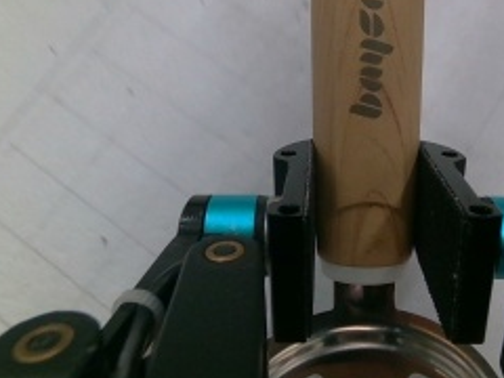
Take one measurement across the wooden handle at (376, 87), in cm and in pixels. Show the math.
Physical size ≈ 2.0 cm
Edge pixels: (313, 87), (418, 87)
Apparent size = 418 - 313 = 105 px
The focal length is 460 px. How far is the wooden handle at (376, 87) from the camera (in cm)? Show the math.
Distance from the camera = focal length · physical size / apparent size = 460 · 2.0 / 105 = 8.8 cm
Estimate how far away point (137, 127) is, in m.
0.147
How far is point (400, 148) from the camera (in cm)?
8.4
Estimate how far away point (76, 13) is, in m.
0.157
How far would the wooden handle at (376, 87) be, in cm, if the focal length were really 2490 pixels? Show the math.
Distance from the camera = focal length · physical size / apparent size = 2490 · 2.0 / 105 = 47.4 cm
